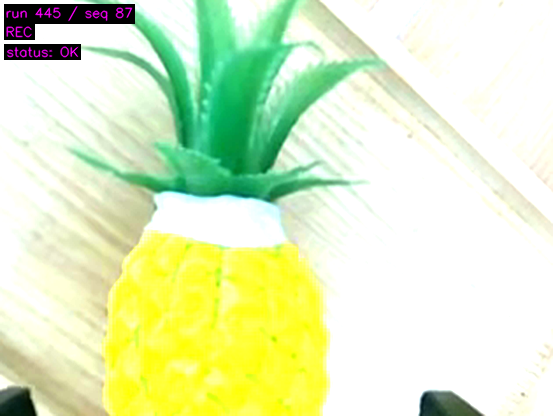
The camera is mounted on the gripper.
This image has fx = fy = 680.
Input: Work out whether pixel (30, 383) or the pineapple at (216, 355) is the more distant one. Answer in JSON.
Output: {"answer": "pixel (30, 383)"}
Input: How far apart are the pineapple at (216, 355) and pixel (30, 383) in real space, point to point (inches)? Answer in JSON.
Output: {"answer_in": 2.9}
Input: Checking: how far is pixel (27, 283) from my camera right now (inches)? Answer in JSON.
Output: {"answer_in": 8.0}
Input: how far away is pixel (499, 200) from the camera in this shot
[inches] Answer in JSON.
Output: {"answer_in": 9.4}
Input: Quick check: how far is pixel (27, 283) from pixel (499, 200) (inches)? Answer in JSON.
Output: {"answer_in": 6.2}
